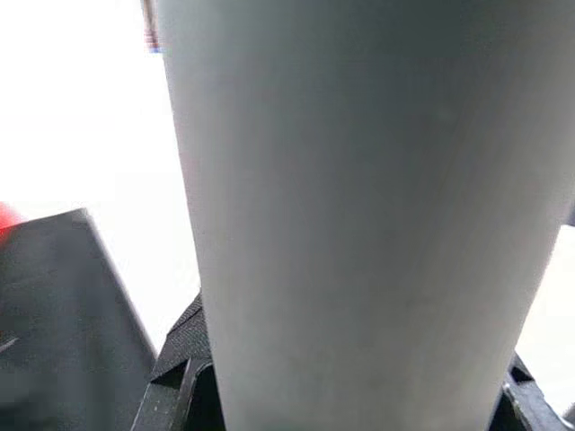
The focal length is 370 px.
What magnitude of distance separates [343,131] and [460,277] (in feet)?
0.078

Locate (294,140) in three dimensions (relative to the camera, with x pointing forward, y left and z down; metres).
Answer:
(0.038, 0.000, -0.008)

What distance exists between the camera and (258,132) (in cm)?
3.9

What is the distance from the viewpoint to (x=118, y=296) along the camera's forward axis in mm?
323

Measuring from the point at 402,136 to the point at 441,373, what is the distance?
0.121 feet

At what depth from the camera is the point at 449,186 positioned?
0.126 feet

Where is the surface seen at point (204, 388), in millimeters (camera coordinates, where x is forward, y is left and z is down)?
(64, 15, 32)

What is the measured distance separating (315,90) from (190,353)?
0.175 feet

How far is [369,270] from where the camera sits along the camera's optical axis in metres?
0.043

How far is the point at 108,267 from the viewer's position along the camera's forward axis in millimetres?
367

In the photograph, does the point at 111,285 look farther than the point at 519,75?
Yes

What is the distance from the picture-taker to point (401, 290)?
0.044 m

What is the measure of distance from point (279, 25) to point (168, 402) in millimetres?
59

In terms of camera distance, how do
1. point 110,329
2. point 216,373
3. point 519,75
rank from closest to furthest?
point 519,75
point 216,373
point 110,329

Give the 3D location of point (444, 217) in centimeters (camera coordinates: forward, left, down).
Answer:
(4.0, -1.7, 0.1)

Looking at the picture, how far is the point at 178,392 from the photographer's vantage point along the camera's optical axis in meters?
0.061

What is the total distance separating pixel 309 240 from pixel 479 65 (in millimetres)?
25

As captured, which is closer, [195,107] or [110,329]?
[195,107]

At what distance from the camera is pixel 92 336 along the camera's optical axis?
0.933 feet

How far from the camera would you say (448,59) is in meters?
0.034

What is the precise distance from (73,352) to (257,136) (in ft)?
1.004

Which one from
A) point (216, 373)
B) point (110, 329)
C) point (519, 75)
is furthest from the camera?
point (110, 329)

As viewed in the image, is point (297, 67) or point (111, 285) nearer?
point (297, 67)
